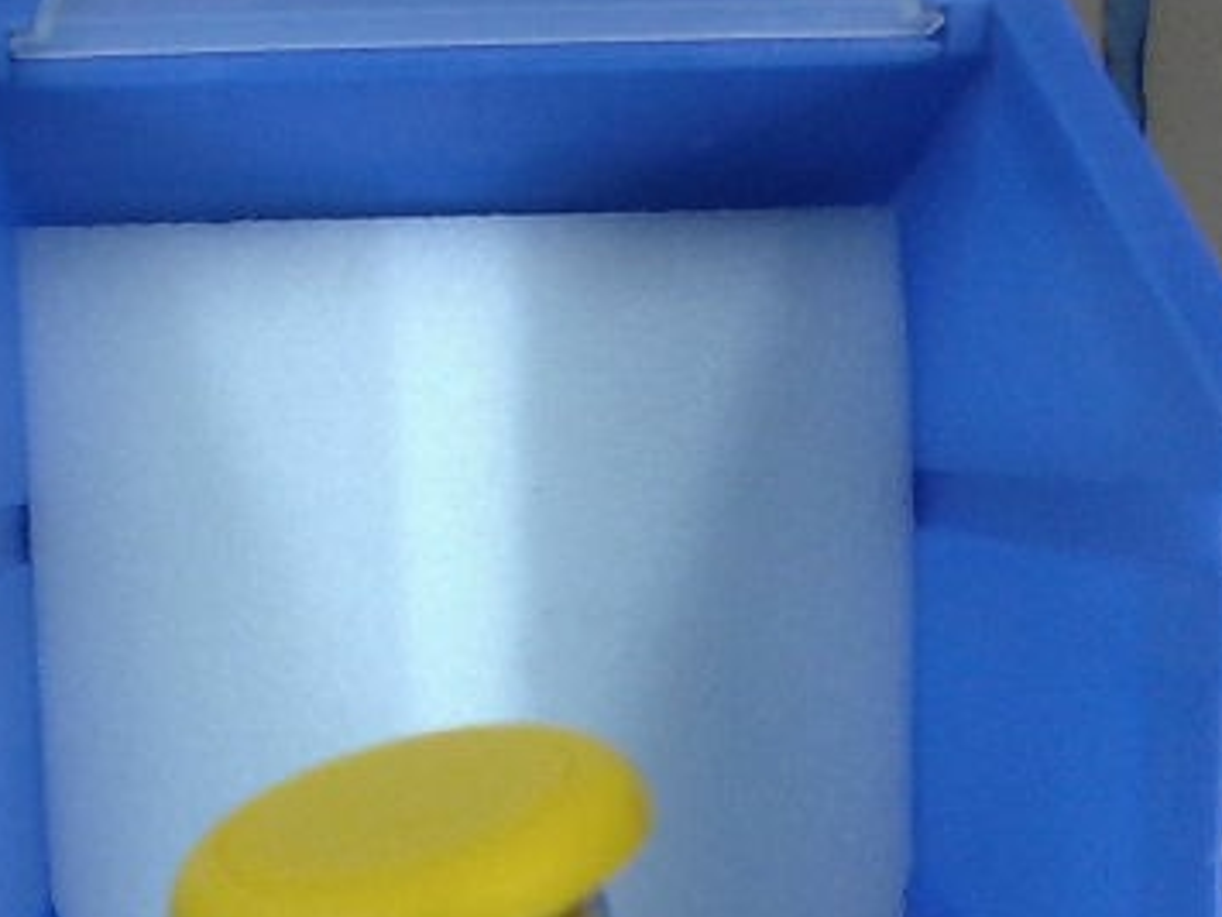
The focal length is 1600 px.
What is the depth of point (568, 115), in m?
0.28
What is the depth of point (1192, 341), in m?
0.22
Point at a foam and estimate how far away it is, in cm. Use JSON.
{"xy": [468, 448], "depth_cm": 31.1}
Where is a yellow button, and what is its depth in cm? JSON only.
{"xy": [417, 863], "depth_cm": 13.7}
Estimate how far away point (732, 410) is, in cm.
31.2
